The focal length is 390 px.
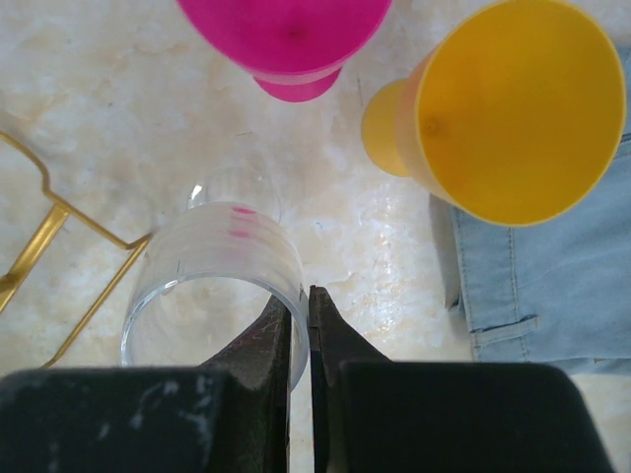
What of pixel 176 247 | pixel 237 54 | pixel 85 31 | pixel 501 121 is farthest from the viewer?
pixel 85 31

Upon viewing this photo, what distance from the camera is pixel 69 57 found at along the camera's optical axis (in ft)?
0.94

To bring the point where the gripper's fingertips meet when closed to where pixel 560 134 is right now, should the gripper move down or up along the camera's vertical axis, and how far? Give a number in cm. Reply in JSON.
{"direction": "up", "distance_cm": 6.8}

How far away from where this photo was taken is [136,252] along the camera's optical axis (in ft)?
1.06

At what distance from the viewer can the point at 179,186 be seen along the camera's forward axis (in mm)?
312

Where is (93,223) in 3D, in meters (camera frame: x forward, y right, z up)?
(0.273, -0.158, 0.012)

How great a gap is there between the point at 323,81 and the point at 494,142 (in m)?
0.14

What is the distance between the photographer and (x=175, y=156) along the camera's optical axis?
306 mm

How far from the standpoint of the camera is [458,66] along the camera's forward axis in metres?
0.20

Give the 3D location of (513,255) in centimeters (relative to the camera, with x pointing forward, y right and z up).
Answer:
(29.3, 15.1, -1.2)

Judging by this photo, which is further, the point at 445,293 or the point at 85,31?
the point at 445,293

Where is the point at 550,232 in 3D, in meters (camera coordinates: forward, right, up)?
(0.295, 0.181, 0.006)

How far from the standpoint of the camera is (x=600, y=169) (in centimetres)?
15.2

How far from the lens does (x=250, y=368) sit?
0.242 feet

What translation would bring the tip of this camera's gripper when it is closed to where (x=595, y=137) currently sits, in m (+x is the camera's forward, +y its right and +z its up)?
(0.008, 0.119, 0.062)

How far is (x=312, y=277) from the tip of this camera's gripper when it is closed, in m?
0.19

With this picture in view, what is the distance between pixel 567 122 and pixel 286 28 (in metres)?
0.16

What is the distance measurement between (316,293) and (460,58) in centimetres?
14.7

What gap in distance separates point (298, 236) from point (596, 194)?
0.23 m

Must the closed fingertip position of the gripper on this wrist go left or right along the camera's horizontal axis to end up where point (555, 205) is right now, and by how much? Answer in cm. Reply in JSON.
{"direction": "right", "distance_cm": 10.4}

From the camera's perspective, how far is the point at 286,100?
0.972ft

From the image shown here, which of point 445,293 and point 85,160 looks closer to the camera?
point 85,160

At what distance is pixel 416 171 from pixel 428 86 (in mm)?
76

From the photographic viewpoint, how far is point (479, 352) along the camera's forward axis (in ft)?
1.04

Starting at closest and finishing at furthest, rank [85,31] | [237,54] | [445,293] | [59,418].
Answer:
1. [59,418]
2. [237,54]
3. [85,31]
4. [445,293]

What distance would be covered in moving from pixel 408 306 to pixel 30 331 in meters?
0.34

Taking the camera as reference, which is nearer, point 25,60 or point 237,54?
point 237,54
